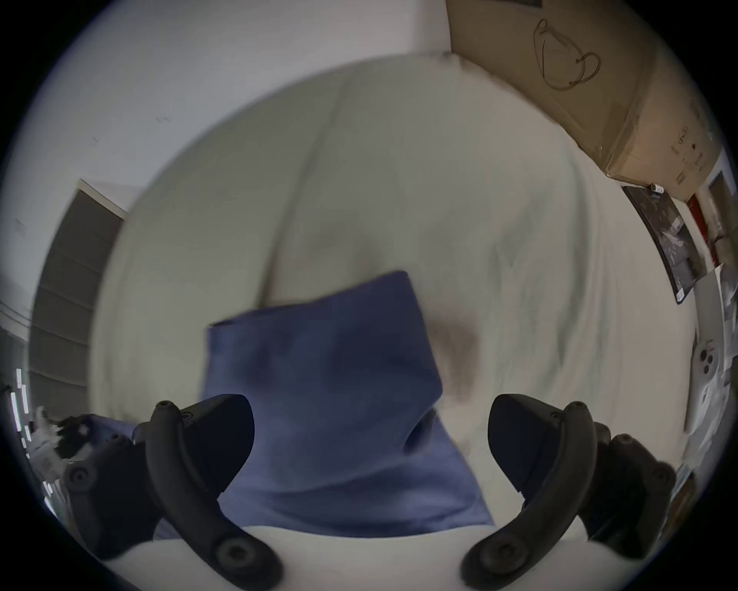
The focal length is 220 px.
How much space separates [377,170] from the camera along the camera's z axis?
0.19 metres

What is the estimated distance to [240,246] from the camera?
19.1 centimetres

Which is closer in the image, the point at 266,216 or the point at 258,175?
the point at 266,216

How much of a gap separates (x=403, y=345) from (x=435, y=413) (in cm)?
4.7

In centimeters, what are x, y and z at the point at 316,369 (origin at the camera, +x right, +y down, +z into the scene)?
(-3.4, 4.7, 13.4)

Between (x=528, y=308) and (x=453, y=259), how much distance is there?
6.3 centimetres

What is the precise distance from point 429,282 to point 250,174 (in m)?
0.27

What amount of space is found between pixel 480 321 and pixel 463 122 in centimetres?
23.7

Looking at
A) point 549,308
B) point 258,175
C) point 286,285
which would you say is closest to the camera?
point 549,308

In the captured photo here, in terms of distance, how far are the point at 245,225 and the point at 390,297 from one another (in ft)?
0.57

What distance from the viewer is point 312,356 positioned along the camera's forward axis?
137mm

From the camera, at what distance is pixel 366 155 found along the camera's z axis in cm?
19.7

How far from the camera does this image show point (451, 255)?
5.67 inches

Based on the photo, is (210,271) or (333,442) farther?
(210,271)

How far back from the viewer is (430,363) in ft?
0.40

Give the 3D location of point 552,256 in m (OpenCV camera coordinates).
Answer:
(0.141, -0.030, 0.127)

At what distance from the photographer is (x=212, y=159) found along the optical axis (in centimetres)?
30.8

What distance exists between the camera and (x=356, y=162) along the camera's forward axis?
0.642 feet

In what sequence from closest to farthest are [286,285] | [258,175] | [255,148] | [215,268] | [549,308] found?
[549,308]
[286,285]
[215,268]
[258,175]
[255,148]

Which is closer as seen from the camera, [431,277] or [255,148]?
[431,277]

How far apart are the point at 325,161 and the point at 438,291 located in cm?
18.6

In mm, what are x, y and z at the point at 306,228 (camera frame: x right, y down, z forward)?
(-53, -58, 178)

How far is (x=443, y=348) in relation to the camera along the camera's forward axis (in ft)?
0.41
